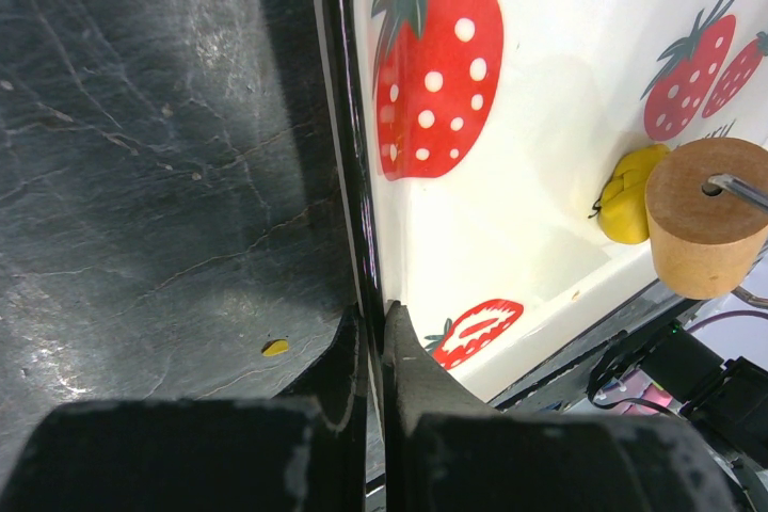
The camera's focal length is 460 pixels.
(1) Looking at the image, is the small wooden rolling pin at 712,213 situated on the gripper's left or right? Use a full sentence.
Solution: In the photo, the small wooden rolling pin at 712,213 is found to the right of the gripper.
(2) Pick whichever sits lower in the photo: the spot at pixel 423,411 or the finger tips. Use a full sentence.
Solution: The spot at pixel 423,411 is lower in the photo.
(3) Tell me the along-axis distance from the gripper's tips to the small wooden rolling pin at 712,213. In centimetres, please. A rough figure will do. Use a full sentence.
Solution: Counting only the direction the gripper points, the small wooden rolling pin at 712,213 is ahead of the jaw tips by 3cm.
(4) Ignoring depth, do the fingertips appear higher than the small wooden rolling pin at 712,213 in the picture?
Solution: No.
